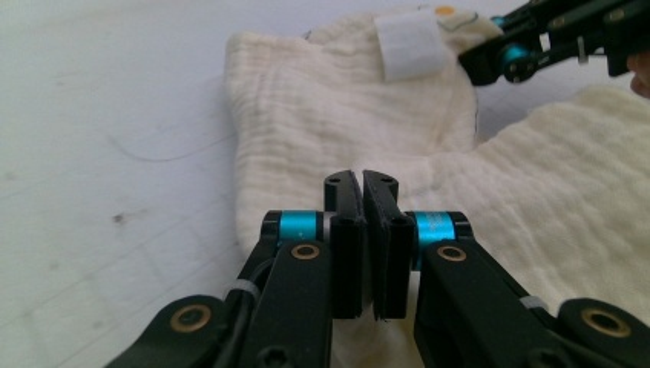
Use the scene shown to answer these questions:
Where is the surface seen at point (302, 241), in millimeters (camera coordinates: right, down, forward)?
(-5, 13, 76)

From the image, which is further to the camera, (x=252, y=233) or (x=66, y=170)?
(x=66, y=170)

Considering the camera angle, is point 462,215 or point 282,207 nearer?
point 462,215

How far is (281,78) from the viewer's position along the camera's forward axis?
0.174 meters

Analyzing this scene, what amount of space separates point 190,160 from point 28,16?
19.1 centimetres

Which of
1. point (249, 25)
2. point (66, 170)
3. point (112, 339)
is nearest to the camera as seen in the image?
point (112, 339)

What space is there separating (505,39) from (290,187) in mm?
145

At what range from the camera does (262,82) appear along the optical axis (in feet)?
0.572

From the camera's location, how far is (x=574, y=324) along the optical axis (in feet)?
0.180

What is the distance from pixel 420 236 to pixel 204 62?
20.3 cm

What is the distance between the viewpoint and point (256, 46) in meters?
0.197

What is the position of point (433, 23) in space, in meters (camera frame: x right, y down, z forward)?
(0.057, -0.085, 0.175)

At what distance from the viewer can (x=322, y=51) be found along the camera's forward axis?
0.193m

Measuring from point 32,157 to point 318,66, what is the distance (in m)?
0.147

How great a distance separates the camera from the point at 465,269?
2.61 inches

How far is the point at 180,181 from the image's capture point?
0.522ft

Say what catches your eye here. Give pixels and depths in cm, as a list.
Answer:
- white label [410,42]: 17.5 cm
- cream fabric [307,131]: 15.8 cm

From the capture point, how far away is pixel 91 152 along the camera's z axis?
0.538ft
